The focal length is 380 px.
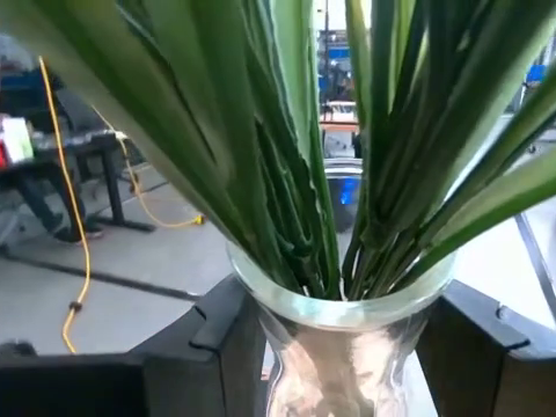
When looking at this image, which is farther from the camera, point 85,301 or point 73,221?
point 73,221

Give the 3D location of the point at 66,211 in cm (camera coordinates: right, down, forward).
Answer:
(-166.2, 2.3, 307.1)

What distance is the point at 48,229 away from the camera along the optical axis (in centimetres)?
299.9

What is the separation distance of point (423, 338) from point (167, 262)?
271.6 cm

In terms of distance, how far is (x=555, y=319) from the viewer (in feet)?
6.180

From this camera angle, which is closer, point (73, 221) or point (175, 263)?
point (175, 263)

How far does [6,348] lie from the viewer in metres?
0.592

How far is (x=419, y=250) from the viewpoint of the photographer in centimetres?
7.1

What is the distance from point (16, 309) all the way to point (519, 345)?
8.757 feet

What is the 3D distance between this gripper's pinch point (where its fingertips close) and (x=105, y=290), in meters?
2.551

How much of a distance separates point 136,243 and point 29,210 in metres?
0.842

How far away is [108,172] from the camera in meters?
3.082

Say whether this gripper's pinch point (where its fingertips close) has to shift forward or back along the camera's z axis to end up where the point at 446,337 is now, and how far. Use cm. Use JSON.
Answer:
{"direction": "back", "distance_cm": 3.2}

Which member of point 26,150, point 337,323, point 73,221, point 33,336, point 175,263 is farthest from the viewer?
point 73,221

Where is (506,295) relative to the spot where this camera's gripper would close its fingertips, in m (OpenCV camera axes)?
(1.332, 0.499, 1.998)

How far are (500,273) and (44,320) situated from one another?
272.6 centimetres

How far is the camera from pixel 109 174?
3.092 meters

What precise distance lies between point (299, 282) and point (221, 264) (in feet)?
8.440

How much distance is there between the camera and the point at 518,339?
5.9cm

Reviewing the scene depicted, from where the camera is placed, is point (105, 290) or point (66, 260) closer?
point (105, 290)

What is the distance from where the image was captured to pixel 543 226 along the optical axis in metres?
2.940

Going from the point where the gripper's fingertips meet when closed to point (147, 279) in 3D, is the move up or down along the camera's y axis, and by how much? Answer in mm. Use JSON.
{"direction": "down", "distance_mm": 437}

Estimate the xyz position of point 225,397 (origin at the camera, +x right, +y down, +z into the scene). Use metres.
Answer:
(-0.009, 0.032, 0.065)

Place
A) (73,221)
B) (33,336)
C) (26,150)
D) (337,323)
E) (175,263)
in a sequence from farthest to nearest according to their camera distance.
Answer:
(73,221)
(175,263)
(26,150)
(33,336)
(337,323)

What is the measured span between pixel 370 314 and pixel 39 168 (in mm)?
2919

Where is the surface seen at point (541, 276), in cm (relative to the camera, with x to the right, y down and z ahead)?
(169.6, 43.7, 227.6)

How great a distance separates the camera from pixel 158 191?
408.8 cm
